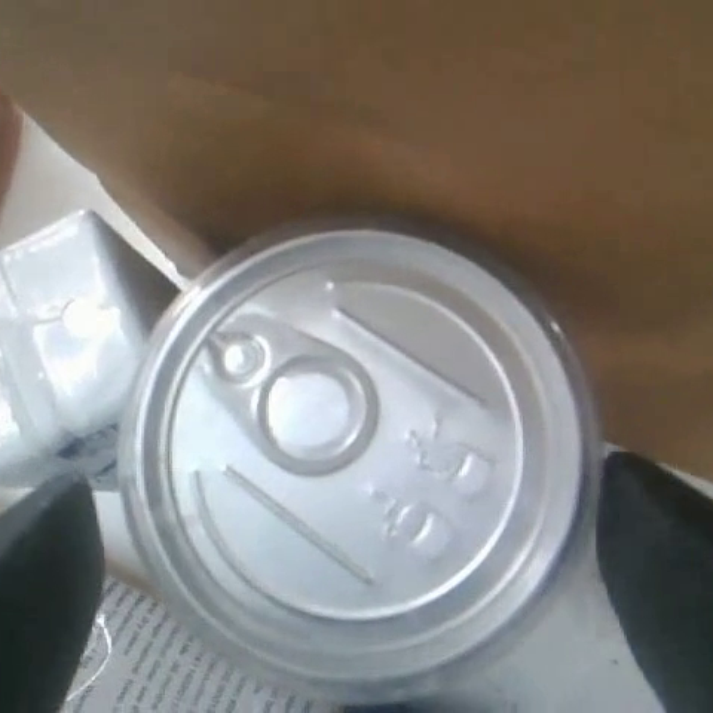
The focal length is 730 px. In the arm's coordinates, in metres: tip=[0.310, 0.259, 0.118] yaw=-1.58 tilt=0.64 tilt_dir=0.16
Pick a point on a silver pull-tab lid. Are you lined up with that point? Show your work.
Silver pull-tab lid: at (349, 461)
Spot straight below the gripper: (342, 531)
Error right in the image ≈ 0.002 m
Error up in the image ≈ 0.010 m
Image right, in the arm's axes = (cos(yaw), sin(yaw)) = (cos(-1.58), sin(-1.58)) = (-0.009, -1.000)
Image up, in the arm's axes = (-sin(yaw), cos(yaw)) = (1.000, -0.009)
Move = error right · image right + error up · image up = 0.002 · (-0.009, -1.000) + 0.010 · (1.000, -0.009) = (0.010, -0.002) m
Target = tip + move = (0.310, 0.259) + (0.010, -0.002) = (0.320, 0.257) m
Length of the move = √(0.010² + (-0.002)²) = 0.010 m
Lined up (within 0.02 m)? 0.010 < 0.02, so yes
